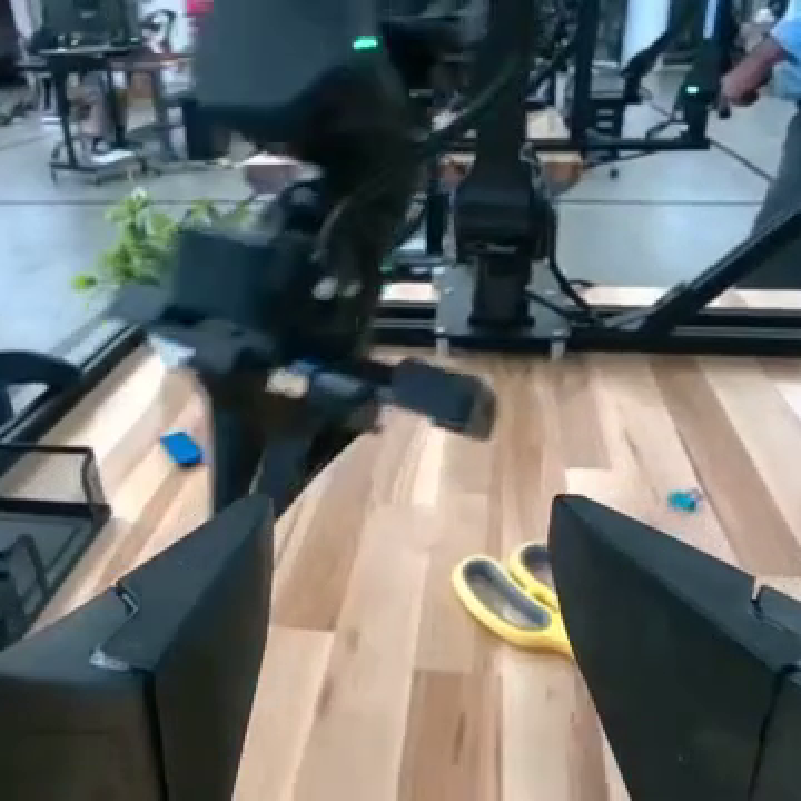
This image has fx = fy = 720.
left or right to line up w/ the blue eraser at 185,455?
left
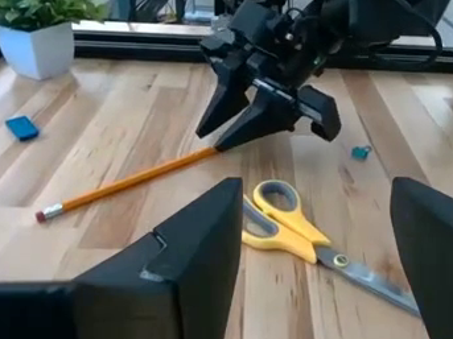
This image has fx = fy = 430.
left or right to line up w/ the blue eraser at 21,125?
left
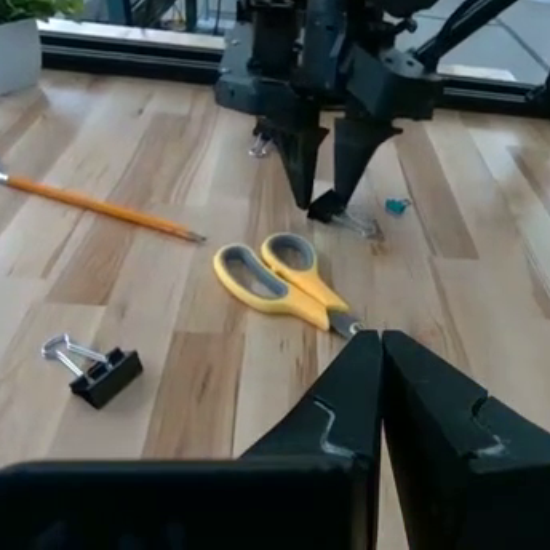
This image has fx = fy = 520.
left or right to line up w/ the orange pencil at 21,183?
left
